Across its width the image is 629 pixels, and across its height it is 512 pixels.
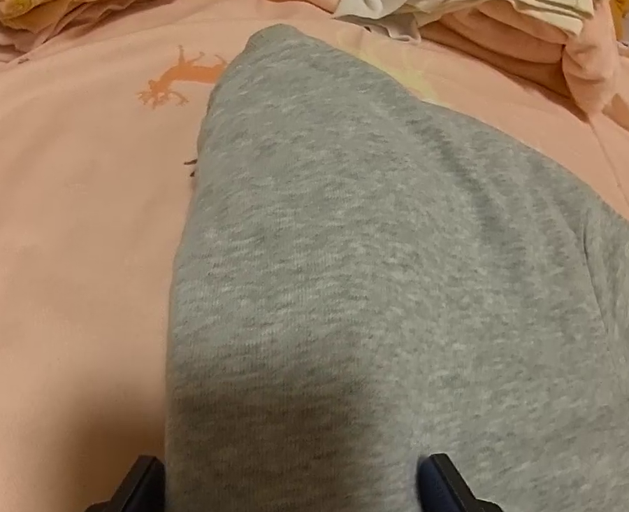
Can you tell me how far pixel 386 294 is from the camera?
118mm

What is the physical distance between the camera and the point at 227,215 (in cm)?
12.8

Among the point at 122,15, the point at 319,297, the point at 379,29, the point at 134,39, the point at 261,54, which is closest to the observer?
the point at 319,297

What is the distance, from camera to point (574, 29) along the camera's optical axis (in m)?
0.294

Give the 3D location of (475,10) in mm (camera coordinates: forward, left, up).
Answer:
(345, -151, 244)

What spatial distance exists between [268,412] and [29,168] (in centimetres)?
18.3

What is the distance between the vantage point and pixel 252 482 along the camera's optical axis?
8.6 centimetres

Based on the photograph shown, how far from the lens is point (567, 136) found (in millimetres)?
339

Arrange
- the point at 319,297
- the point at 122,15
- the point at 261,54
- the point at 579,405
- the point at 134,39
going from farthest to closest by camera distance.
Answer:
the point at 122,15, the point at 134,39, the point at 261,54, the point at 579,405, the point at 319,297

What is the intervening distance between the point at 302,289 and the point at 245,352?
0.023 meters

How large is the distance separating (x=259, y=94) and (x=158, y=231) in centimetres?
7.0

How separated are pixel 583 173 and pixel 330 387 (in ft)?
1.053

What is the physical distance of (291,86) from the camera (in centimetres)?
16.1

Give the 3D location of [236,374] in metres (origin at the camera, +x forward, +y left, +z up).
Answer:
(0.099, 0.019, -0.028)

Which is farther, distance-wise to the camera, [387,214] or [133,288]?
[133,288]

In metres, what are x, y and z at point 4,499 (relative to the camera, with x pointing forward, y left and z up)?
(0.096, 0.102, -0.072)

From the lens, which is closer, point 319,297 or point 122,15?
point 319,297

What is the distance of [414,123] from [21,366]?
0.583 feet

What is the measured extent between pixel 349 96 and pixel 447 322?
0.094 metres

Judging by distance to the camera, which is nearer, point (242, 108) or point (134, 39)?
point (242, 108)

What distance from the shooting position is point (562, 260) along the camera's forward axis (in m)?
0.165

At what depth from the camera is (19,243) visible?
15.7 centimetres

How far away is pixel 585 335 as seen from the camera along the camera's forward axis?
151mm
